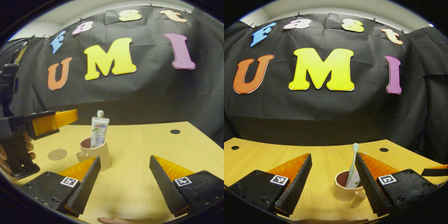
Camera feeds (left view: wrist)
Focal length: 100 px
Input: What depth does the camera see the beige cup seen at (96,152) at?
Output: 23.0 cm
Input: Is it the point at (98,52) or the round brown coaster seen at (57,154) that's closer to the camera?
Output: the round brown coaster seen at (57,154)
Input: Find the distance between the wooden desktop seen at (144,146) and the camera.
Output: 35.2 cm
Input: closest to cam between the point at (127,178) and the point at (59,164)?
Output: the point at (127,178)
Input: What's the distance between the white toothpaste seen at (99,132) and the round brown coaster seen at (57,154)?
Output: 27.2 cm
